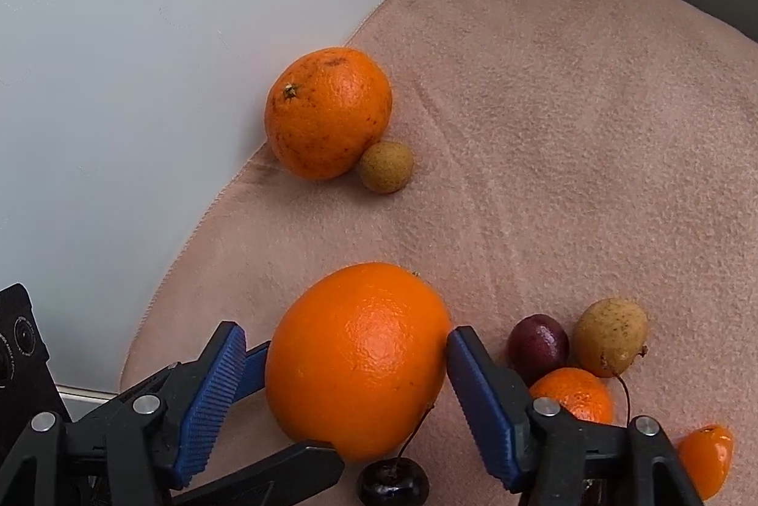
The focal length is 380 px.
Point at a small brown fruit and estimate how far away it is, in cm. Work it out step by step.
Pixel: (384, 167)
Edges: (358, 167), (412, 167)
Size in the image = 412 − 358 = 54 px
Real size ≈ 2.6 cm
Depth = focal length × real size / size in the image = 380 × 2.6 / 54 = 18.3 cm
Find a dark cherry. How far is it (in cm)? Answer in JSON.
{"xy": [394, 486], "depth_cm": 11.4}
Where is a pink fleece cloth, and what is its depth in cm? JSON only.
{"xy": [601, 139], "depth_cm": 13.2}
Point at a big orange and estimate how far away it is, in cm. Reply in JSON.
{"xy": [354, 371], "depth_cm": 10.5}
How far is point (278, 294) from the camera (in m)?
0.199
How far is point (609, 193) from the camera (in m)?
0.125
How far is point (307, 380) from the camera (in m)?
0.107
